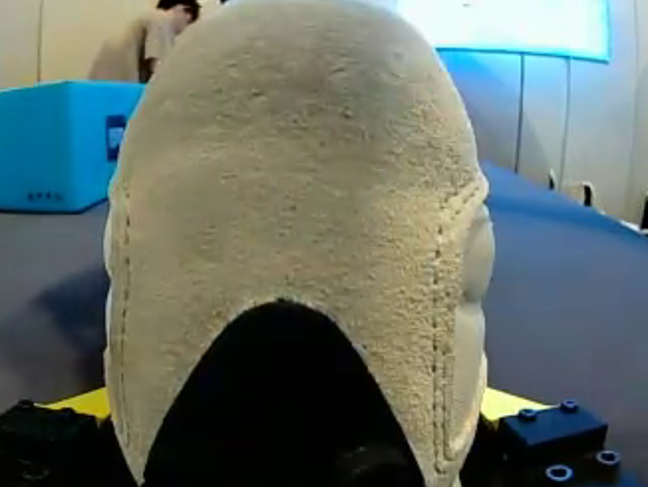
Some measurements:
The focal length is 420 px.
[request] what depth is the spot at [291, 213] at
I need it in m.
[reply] Estimated at 0.07 metres.
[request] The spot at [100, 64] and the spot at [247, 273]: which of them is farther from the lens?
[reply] The spot at [100, 64] is deeper.
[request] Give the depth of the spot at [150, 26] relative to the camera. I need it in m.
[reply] Estimated at 2.33 metres.
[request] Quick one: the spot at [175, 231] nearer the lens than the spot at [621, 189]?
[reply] yes
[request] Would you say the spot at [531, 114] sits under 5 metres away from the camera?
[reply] yes
